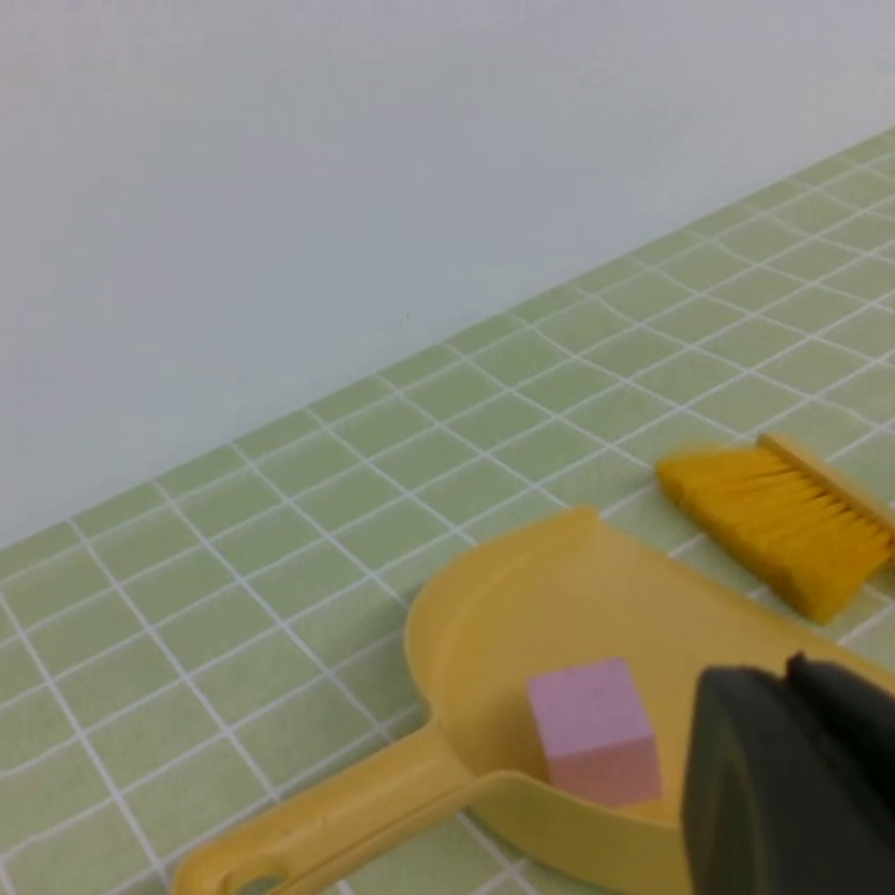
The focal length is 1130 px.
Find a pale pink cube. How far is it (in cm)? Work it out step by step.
Position in the image: (590, 713)
Edge pixels: (543, 750), (649, 723)
Size in the image = √((649 - 543)² + (750 - 723)²) = 109 px
True size ≈ 3.7 cm
Depth = focal length × true size / size in the image = 1130 × 3.7 / 109 = 38.4 cm
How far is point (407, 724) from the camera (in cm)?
44.6
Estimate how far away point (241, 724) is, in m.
0.462
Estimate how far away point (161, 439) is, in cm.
60.7
